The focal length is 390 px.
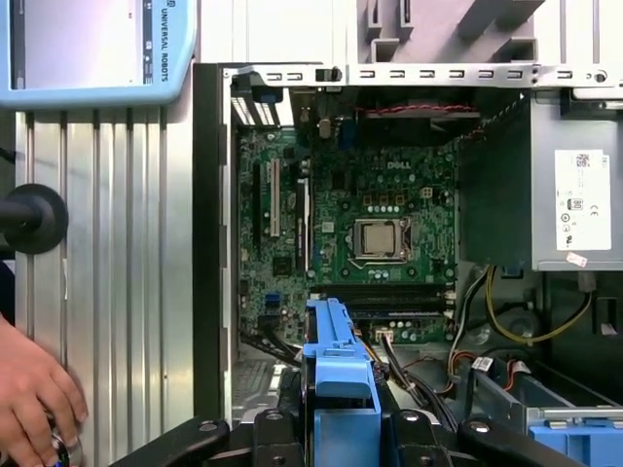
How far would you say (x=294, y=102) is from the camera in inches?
13.98

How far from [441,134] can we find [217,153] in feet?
0.667

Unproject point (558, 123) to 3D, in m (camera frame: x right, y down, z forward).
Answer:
(0.192, -0.090, 0.296)

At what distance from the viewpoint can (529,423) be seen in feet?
0.956

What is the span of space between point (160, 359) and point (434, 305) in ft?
1.064

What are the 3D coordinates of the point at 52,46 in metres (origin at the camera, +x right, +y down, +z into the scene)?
(-0.290, -0.217, 0.428)

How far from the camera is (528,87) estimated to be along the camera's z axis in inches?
11.24

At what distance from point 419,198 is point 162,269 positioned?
309 mm

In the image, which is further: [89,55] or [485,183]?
[89,55]

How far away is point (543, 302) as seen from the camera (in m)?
0.443

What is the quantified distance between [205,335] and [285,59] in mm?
334

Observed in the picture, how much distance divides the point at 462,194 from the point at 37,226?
49.1 cm

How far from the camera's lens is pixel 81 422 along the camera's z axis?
0.453m

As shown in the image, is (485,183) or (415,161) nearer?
(485,183)

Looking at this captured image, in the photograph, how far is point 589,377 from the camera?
36.4 cm

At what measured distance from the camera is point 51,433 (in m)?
0.415

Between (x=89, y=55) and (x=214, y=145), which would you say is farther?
(x=89, y=55)

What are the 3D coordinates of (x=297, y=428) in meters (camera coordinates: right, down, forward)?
(-0.004, 0.054, 0.110)

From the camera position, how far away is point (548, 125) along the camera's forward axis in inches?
11.65

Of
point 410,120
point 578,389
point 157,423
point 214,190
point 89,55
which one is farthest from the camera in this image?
point 157,423

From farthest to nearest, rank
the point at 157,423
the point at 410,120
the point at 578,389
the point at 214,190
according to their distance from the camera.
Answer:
the point at 157,423, the point at 578,389, the point at 410,120, the point at 214,190

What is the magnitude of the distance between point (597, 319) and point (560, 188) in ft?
0.351

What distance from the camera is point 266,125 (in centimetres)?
42.6
